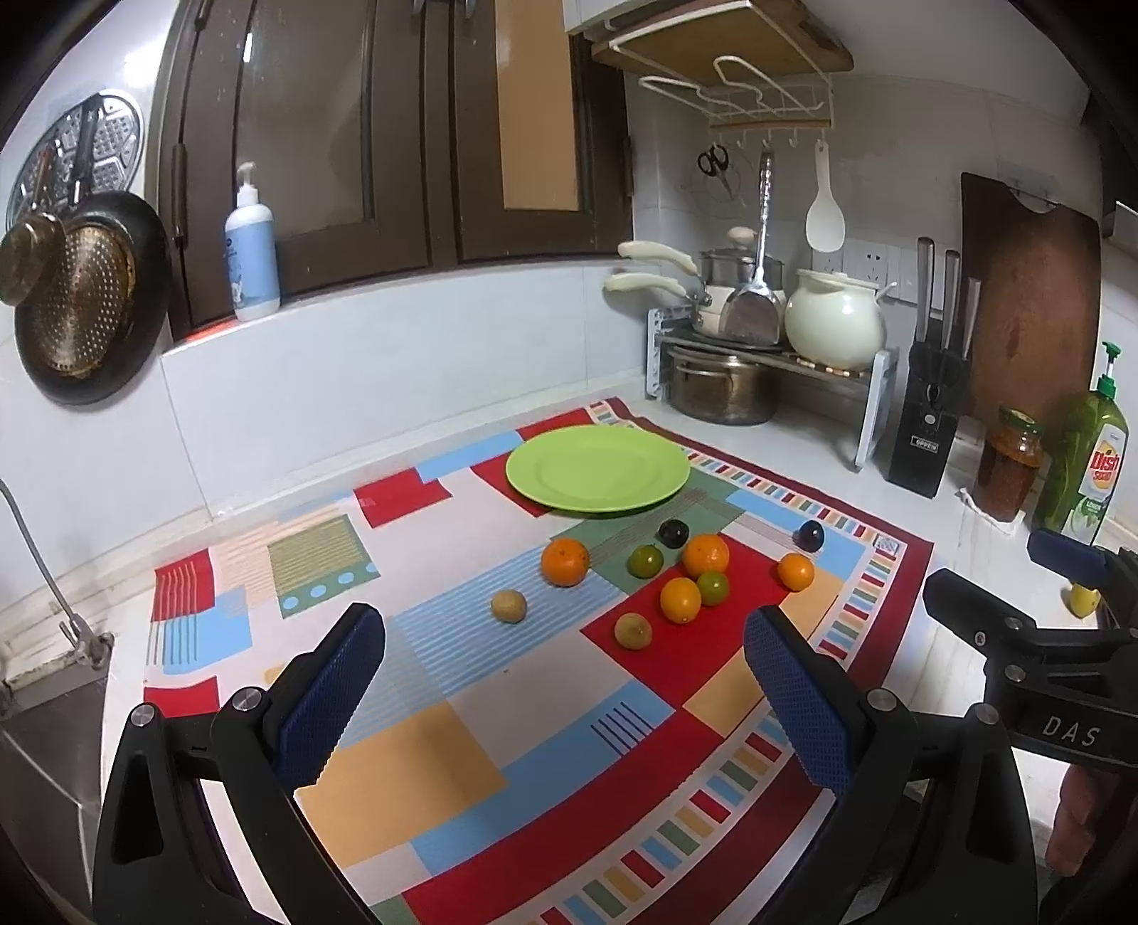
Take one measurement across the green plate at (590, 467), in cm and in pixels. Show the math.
Actual size ≈ 21.6 cm
Edges: (506, 468), (689, 468)
Apparent size = 689 − 506 = 183 px
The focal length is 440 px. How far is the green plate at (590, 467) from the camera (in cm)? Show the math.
Depth = focal length × actual size / apparent size = 440 × 21.6 / 183 = 51.9 cm
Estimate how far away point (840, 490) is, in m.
0.47
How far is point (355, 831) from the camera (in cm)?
16.9
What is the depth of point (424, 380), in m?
0.52
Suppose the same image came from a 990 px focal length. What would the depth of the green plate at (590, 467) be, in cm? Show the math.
Depth = focal length × actual size / apparent size = 990 × 21.6 / 183 = 116.9 cm
